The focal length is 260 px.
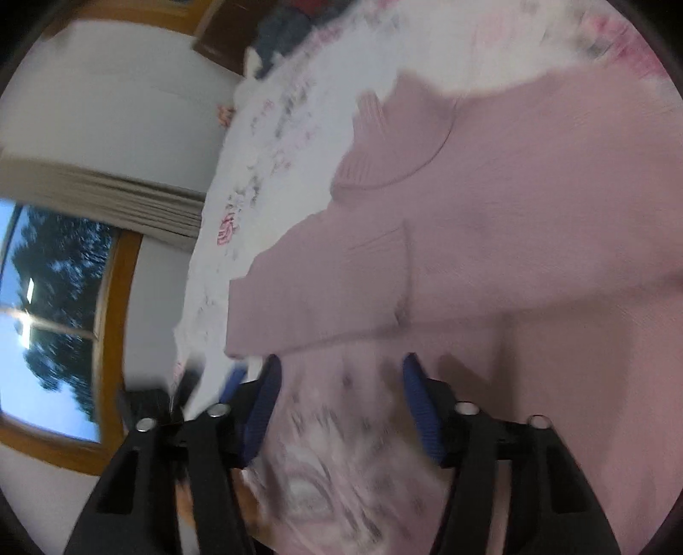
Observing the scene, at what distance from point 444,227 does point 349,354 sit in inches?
5.40

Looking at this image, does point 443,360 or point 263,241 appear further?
point 263,241

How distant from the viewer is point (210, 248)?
700mm

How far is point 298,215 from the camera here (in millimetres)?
375

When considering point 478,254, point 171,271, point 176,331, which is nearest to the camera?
point 478,254

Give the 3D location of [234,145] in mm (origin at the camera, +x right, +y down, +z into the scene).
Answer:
(-406, -541, 820)

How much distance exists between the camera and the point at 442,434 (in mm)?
70

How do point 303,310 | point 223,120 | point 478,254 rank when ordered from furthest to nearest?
point 223,120, point 303,310, point 478,254

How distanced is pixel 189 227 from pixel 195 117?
0.904 meters

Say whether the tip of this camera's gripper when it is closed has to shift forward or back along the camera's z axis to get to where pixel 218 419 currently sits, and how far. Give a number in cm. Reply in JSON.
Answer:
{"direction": "back", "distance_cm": 5.7}

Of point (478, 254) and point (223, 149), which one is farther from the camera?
point (223, 149)

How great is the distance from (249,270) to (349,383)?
307 mm

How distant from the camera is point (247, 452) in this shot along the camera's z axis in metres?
0.070

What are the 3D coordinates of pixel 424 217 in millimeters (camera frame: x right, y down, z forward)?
(67, -58, 199)

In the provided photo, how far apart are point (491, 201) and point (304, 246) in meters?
0.241

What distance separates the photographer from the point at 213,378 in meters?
0.493

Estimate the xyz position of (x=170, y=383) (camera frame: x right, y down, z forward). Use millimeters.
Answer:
(-908, 500, 1099)

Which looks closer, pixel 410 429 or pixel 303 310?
pixel 410 429

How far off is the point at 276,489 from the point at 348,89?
2.094 ft

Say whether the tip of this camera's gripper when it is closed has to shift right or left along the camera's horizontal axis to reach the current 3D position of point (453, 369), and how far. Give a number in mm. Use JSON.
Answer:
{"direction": "right", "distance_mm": 71}

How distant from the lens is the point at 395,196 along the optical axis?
23.2cm

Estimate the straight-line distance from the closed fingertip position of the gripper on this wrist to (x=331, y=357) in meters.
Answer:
0.126

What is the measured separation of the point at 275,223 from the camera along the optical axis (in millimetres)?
423

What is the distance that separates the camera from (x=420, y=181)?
0.209 metres

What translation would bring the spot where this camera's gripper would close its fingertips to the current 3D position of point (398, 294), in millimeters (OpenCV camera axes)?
(43, -32, 76)

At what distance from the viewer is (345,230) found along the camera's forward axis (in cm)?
28.1

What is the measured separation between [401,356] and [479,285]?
0.078m
